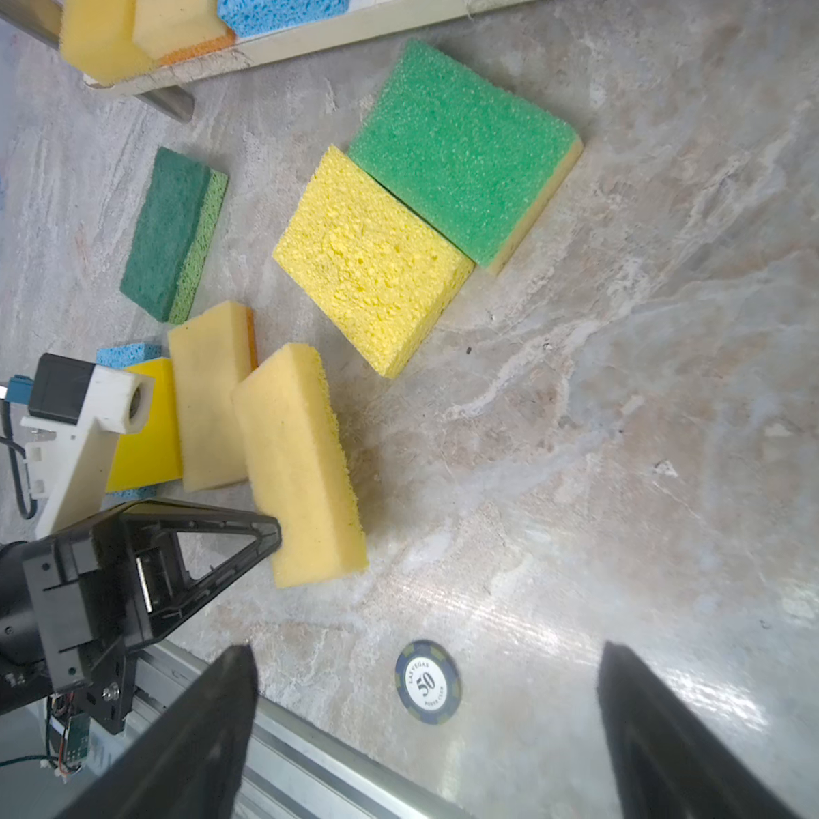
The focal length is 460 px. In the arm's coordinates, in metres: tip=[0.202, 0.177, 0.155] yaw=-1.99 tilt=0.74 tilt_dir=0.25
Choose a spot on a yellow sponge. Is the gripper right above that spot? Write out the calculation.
Yellow sponge: at (368, 260)
Going straight down, the gripper lands at: (569, 545)
Offset right in the image ≈ -0.107 m
Offset up in the image ≈ 0.146 m
Image right, in the arm's axes = (cos(yaw), sin(yaw)) = (cos(-1.99), sin(-1.99)) = (-0.407, -0.913)
Image up, in the arm's axes = (-sin(yaw), cos(yaw)) = (0.913, -0.407)
Move = offset right · image right + offset up · image up = -0.107 · (-0.407, -0.913) + 0.146 · (0.913, -0.407) = (0.177, 0.038) m
New position = tip + move = (0.202, 0.177) + (0.177, 0.038) = (0.379, 0.215) m
Length of the move = √(0.177² + 0.038²) = 0.181 m
Lined up (within 0.02 m)? 0.181 ≥ 0.02, so no
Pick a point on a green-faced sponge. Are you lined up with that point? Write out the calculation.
Green-faced sponge: at (463, 149)
Going straight down, the gripper lands at: (569, 545)
Offset right in the image ≈ -0.042 m
Offset up in the image ≈ 0.187 m
Image right, in the arm's axes = (cos(yaw), sin(yaw)) = (cos(-1.99), sin(-1.99)) = (-0.407, -0.913)
Image up, in the arm's axes = (-sin(yaw), cos(yaw)) = (0.913, -0.407)
Move = offset right · image right + offset up · image up = -0.042 · (-0.407, -0.913) + 0.187 · (0.913, -0.407) = (0.188, -0.038) m
New position = tip + move = (0.202, 0.177) + (0.188, -0.038) = (0.390, 0.139) m
Length of the move = √(0.188² + (-0.038)²) = 0.192 m
Lined up (within 0.02 m)? 0.192 ≥ 0.02, so no
